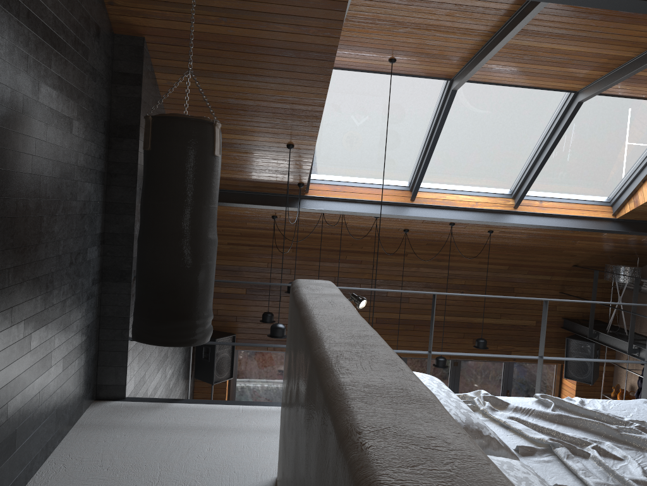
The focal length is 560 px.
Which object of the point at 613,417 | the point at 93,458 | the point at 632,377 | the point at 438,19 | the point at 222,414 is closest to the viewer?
the point at 613,417

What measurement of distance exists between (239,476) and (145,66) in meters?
2.88

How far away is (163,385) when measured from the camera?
230 inches

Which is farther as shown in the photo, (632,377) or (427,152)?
(632,377)

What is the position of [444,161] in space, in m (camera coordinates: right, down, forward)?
(1.42, -0.94, 6.56)

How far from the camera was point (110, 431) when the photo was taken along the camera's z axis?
11.6ft

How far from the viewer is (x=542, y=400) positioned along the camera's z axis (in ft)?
8.85

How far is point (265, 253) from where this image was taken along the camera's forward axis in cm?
863

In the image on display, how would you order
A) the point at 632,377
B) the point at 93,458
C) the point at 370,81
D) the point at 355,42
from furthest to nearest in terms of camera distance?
1. the point at 632,377
2. the point at 370,81
3. the point at 355,42
4. the point at 93,458

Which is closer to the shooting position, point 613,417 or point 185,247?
point 613,417

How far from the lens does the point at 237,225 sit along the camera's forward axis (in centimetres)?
769

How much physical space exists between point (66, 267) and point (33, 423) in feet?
2.81

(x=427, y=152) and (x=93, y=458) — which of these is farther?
(x=427, y=152)

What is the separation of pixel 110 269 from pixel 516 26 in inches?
136

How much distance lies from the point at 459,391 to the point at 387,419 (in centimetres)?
933

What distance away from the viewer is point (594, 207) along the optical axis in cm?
707

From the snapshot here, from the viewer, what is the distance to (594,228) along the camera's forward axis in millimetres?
6955

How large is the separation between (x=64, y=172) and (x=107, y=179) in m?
0.93

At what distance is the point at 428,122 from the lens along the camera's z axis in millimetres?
6095

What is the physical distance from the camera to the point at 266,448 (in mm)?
3459

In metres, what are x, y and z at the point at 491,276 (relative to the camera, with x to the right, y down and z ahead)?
(2.74, 0.57, 9.16)

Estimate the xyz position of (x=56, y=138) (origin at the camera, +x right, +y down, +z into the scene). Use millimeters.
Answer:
(-1402, -540, 2944)

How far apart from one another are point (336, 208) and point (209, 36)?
305 cm
